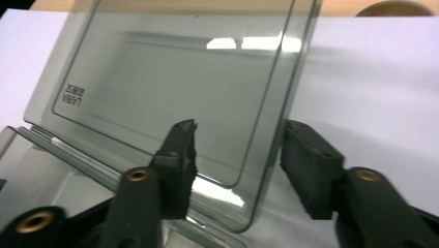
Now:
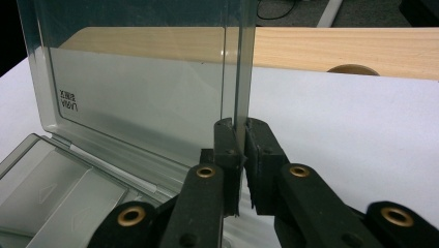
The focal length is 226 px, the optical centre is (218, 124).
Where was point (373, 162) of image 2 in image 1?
[432, 140]
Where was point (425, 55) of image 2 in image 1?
out of view
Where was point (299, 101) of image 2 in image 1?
[326, 59]
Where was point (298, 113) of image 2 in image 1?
[325, 75]
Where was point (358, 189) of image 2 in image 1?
[411, 177]
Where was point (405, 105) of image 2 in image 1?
out of view
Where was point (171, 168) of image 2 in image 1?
hidden
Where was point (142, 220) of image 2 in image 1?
on the gripper
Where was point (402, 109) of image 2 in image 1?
out of view
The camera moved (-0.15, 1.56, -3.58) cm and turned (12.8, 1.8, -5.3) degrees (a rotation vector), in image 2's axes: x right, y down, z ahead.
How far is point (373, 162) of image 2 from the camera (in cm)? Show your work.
In image 1: (432, 140)
Lens distortion: small
With the camera's turn undone = (432, 140) rotated by (-12.8, -1.8, 5.3) degrees = (425, 211)
Shift in x = 425 − 373 = 52 px
Pixels from centre = 425 − 218 = 207 px
Depth = (focal length × move right − pixels from centre × move ahead) / shift = (226 × (-0.15) − 207 × (-3.58)) / 52 = (-33.9 − (-741.06)) / 52 = 707.16 / 52 = 13.6 cm
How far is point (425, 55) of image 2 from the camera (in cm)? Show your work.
In image 1: out of view, so can't triangulate
Depth ≈ 19.9 cm
